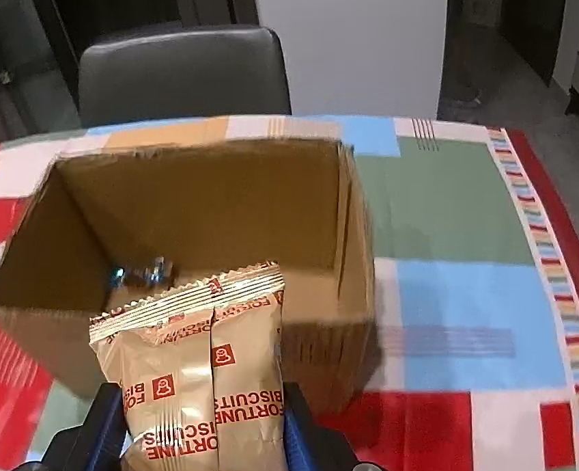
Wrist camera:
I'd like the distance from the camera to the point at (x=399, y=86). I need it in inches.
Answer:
~53.3in
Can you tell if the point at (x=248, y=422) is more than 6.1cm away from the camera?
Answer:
yes
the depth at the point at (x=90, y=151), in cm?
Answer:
~58.0cm
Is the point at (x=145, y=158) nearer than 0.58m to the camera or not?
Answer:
yes
